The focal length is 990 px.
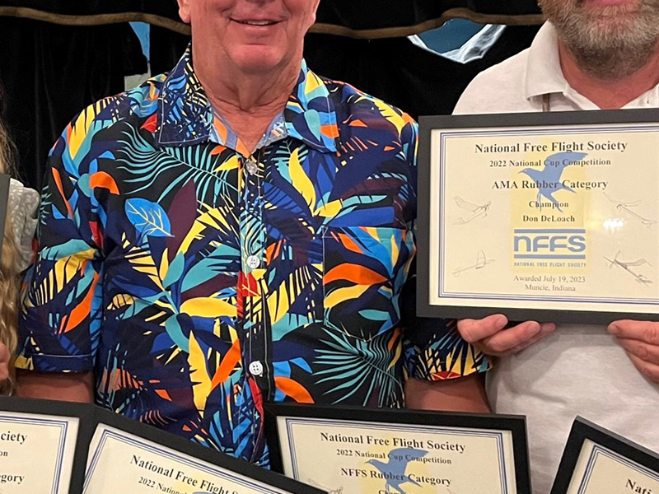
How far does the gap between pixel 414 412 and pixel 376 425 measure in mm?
59

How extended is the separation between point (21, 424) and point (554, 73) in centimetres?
104

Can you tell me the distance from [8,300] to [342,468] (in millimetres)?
617

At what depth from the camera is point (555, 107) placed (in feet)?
5.62

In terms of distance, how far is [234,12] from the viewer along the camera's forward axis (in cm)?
156

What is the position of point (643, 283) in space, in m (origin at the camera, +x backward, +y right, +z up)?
(-1.47, 0.45, -0.05)

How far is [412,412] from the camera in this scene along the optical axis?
1.46 meters

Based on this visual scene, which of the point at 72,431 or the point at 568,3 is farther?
the point at 568,3

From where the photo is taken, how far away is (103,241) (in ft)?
5.07

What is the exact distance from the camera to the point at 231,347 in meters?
1.51

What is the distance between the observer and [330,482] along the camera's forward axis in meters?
1.48

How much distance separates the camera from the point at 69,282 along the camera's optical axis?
153cm

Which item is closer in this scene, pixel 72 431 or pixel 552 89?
pixel 72 431

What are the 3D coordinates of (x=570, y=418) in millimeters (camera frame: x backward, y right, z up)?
(-1594, 375, -268)

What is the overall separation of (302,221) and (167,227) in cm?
21

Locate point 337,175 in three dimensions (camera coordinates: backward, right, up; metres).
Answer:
(-1.56, 0.01, 0.11)

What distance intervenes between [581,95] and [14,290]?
3.32 ft

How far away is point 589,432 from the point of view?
142 centimetres

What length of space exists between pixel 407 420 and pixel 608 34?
70cm

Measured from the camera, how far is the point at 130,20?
423 cm
